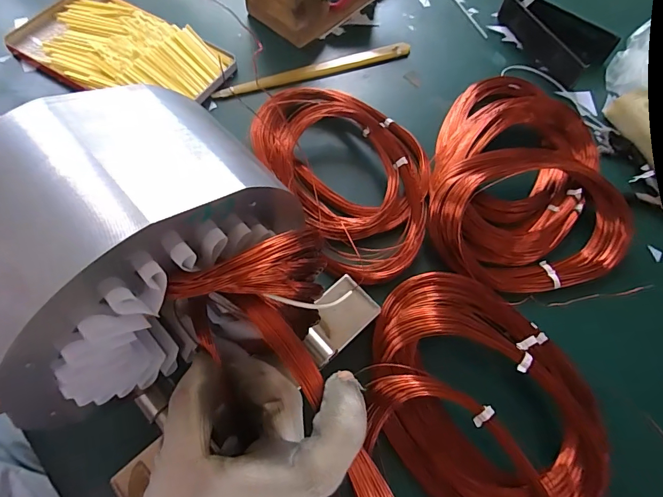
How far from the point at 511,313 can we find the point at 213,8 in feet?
1.61

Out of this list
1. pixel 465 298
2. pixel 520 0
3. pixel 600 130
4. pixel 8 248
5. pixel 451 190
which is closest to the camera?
pixel 8 248

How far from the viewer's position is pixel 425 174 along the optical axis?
1.192ft

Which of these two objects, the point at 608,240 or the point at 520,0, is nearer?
the point at 608,240

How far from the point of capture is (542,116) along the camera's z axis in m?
0.38

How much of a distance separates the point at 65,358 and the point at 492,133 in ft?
1.22

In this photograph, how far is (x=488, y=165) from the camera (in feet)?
1.17

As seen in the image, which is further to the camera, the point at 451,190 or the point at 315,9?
the point at 315,9

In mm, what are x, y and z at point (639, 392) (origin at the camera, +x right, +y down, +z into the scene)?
(233, 109, 312)

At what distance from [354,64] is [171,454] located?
39.2 cm

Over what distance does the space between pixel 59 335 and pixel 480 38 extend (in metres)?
0.50

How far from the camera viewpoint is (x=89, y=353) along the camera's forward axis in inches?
6.33

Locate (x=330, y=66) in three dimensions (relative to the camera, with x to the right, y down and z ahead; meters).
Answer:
(-0.001, -0.191, 0.432)

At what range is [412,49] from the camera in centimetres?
44.9

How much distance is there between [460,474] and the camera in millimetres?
266

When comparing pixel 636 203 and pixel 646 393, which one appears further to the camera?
pixel 636 203

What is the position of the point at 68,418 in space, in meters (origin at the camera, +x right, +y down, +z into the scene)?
(-0.119, 0.077, 0.186)

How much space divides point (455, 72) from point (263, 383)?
0.38 m

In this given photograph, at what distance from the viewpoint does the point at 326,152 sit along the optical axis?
1.279ft

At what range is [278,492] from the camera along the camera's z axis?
0.16 m

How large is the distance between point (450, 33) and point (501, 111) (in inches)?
5.70

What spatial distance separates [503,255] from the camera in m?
0.34

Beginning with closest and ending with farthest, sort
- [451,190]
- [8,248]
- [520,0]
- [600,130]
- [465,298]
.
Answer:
[8,248] → [465,298] → [451,190] → [600,130] → [520,0]
